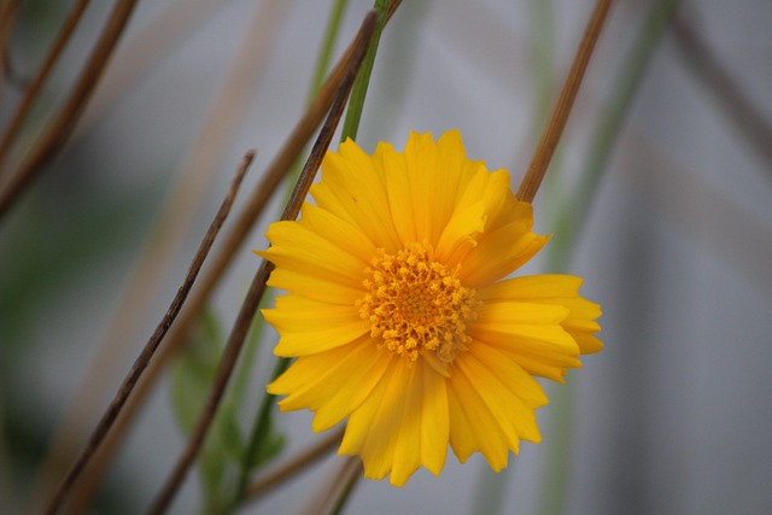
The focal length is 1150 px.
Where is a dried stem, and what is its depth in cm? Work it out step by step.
Position in the image: (221, 265)
Opposite edges: (76, 511), (355, 41)
Size in the image = sqrt((355 - 76)**2 + (511 - 41)**2) = 547 px
Real size ~ 8.7 cm
Distance = focal length * real size / size in the image = 1150 * 8.7 / 547 = 18.3 cm
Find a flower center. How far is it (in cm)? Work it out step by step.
Position in the image: (416, 304)
Opposite edges: (373, 258), (460, 351)
Size in the image = sqrt((460 - 373)**2 + (351 - 258)**2) = 127 px
Real size ~ 1.8 cm
Distance = focal length * real size / size in the image = 1150 * 1.8 / 127 = 16.3 cm
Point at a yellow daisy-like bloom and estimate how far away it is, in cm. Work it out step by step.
Position in the image: (420, 308)
Opposite edges: (350, 141), (495, 469)
Size in the image = sqrt((495 - 350)**2 + (469 - 141)**2) = 359 px
Real size ~ 4.8 cm
Distance = focal length * real size / size in the image = 1150 * 4.8 / 359 = 15.4 cm
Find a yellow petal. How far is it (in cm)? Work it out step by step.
Position in the image: (401, 425)
Opposite edges: (373, 478), (431, 368)
Size in the image = sqrt((431 - 373)**2 + (478 - 368)**2) = 124 px
Real size ~ 1.6 cm
Distance = focal length * real size / size in the image = 1150 * 1.6 / 124 = 14.8 cm
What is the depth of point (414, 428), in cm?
15.3
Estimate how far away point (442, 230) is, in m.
0.16
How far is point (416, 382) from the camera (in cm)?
15.6
